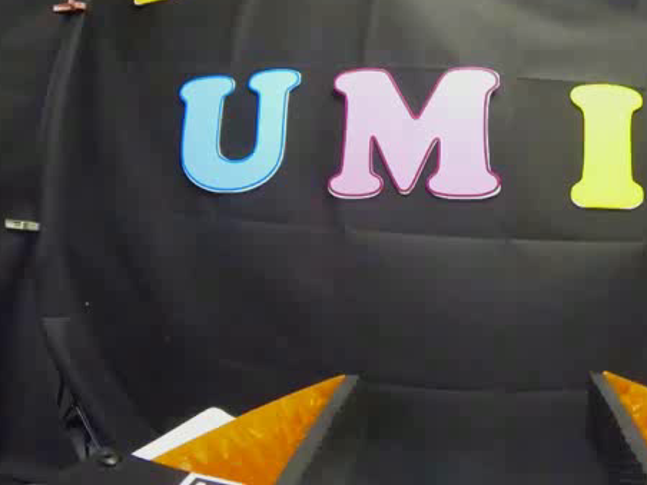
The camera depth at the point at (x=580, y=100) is 83.7 centimeters.
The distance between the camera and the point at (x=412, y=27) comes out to 94.9 centimeters.
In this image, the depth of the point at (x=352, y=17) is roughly 99.1 centimeters.
